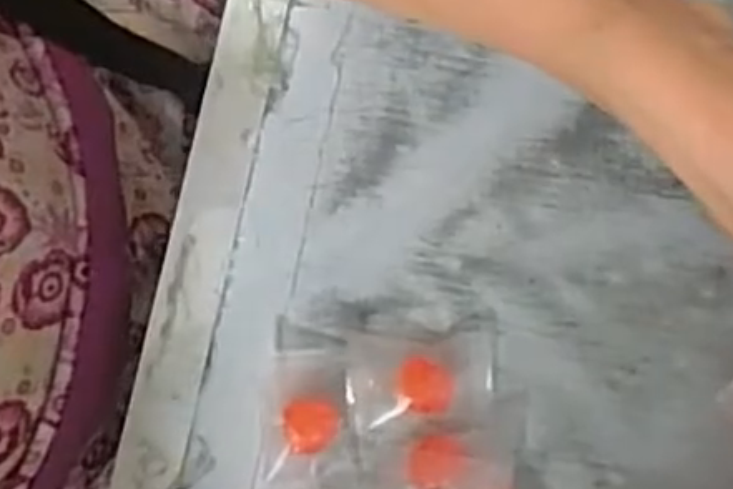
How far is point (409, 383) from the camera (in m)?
0.363
